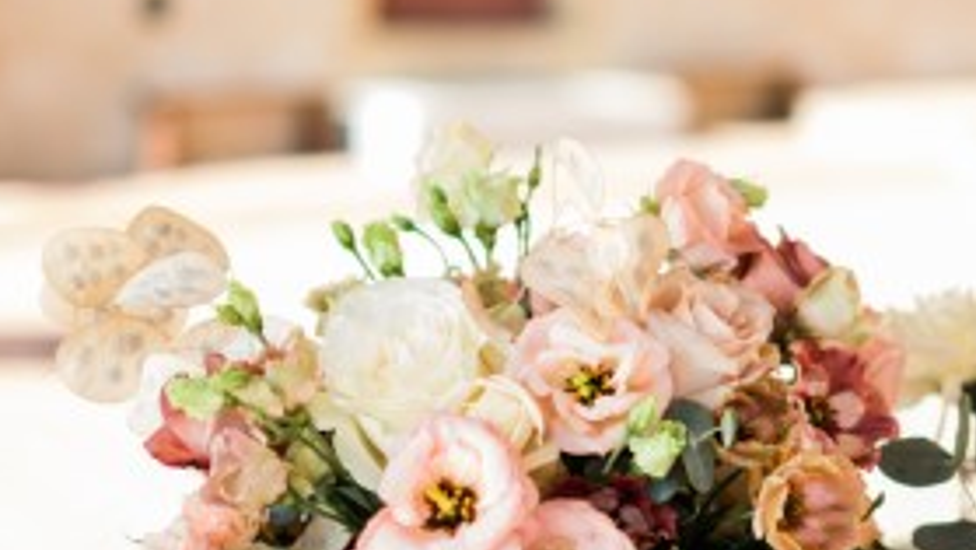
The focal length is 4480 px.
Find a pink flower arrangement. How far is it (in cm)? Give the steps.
Position in the image: (533, 464)
Opposite edges: (64, 373), (939, 478)
Size in the image = √((939 − 64)² + (478 − 373)²) = 881 px
Real size ≈ 32.4 cm
Distance = focal length × real size / size in the image = 4480 × 32.4 / 881 = 164.8 cm
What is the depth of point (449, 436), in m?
1.589
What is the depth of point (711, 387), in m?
1.651
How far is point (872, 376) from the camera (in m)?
1.727
